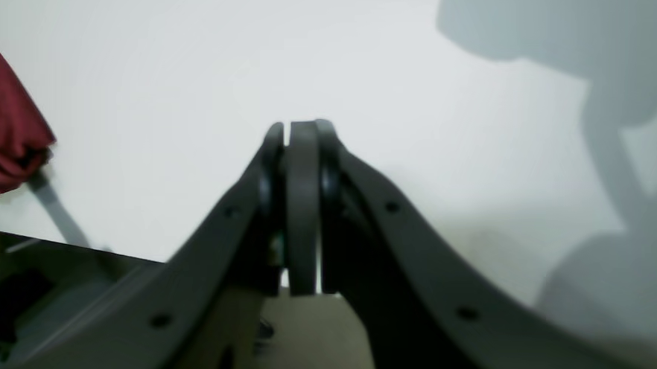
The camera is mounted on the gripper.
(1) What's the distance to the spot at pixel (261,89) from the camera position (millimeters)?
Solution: 238 millimeters
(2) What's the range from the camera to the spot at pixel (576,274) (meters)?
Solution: 0.210 meters
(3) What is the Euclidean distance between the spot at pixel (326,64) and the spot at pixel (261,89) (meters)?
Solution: 0.047 meters
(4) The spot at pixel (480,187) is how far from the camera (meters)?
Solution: 0.209 meters
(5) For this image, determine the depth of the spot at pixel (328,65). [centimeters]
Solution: 21.3 centimeters
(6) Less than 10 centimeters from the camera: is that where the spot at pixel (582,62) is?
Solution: no
